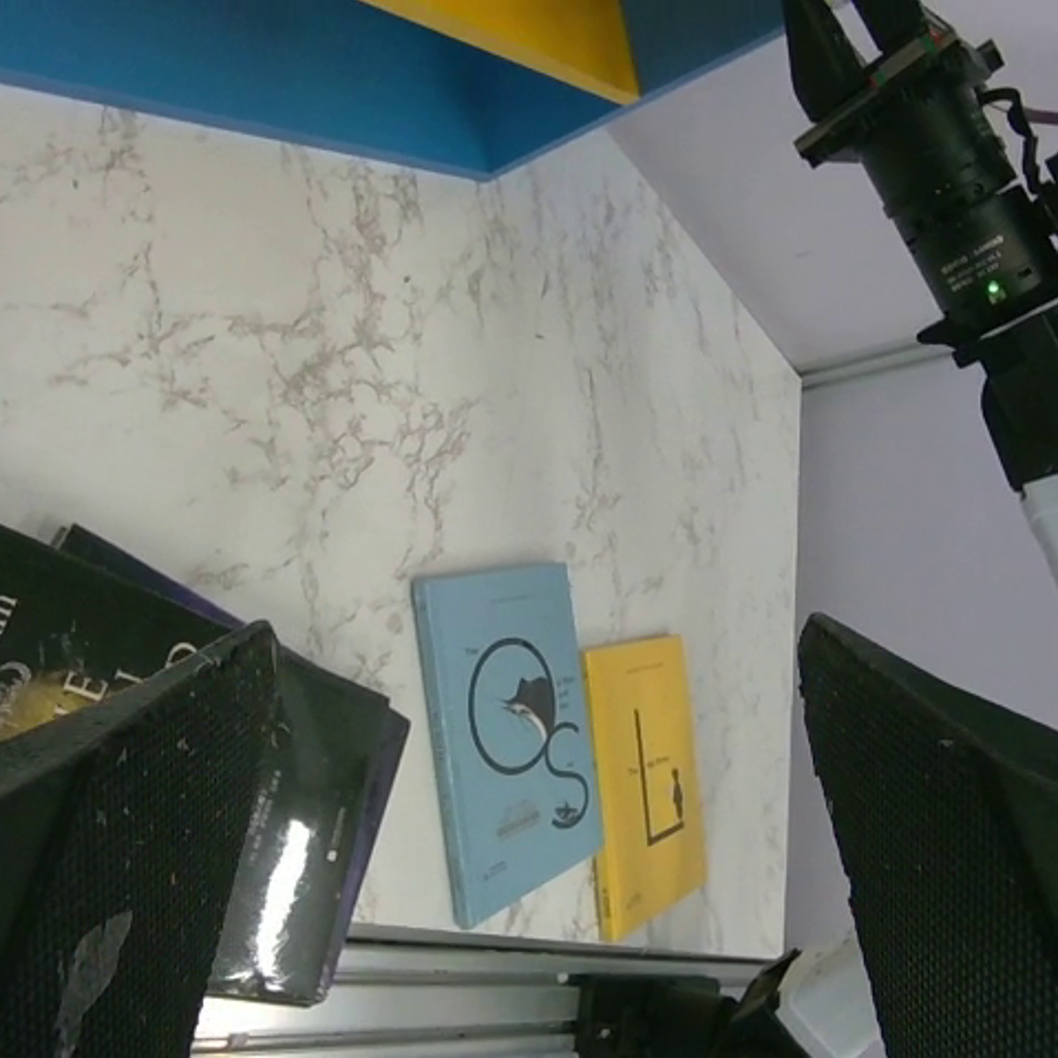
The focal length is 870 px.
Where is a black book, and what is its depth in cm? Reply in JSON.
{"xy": [29, 637], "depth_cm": 33.0}
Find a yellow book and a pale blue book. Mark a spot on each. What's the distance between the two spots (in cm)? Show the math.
Yellow book: pixel (637, 681), depth: about 70.4 cm
Pale blue book: pixel (515, 765), depth: about 57.6 cm
Offset in the image plane: about 10.0 cm
Depth offset = 70.4 - 57.6 = 12.8 cm
Total distance = sqrt(offset in the image plane^2 + depth offset^2) = sqrt(10.0^2 + 12.8^2) = 16.2 cm
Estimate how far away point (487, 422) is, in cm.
62.0
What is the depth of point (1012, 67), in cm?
72.2
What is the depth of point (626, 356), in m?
0.79
